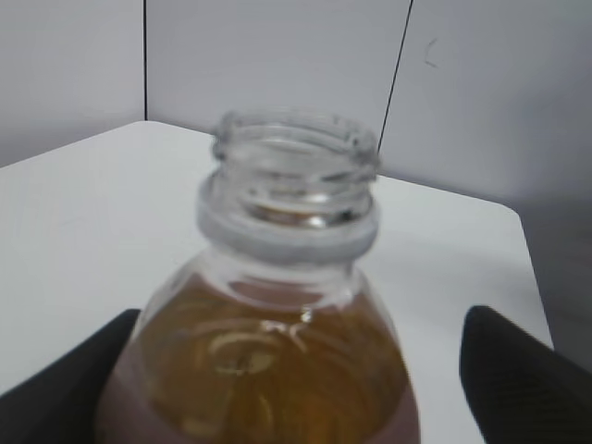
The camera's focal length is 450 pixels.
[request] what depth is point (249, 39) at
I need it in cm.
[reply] 59.3 cm, roughly.
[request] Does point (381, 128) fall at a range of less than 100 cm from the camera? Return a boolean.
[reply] true
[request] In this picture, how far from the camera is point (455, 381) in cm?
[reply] Roughly 29.2 cm from the viewpoint.
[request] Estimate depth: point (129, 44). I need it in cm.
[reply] Roughly 63.9 cm.
